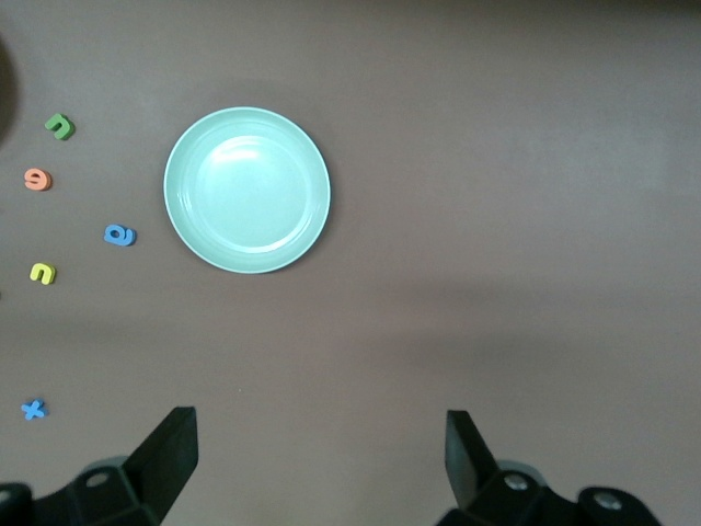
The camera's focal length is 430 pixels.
3D dist pixel (160, 375) to pixel (362, 124):
0.43 metres
pixel (3, 401) camera distance:
0.57 metres
range to pixel (160, 375):
0.57 metres
pixel (642, 39) depth value:
0.54 metres
pixel (53, 70)-pixel (90, 461) closer to camera:
Pixel (53, 70)
dist pixel (516, 161) to pixel (90, 461):
0.72 metres
pixel (362, 124) observed depth:
0.53 metres
pixel (516, 161) distance from viewpoint:
0.55 metres
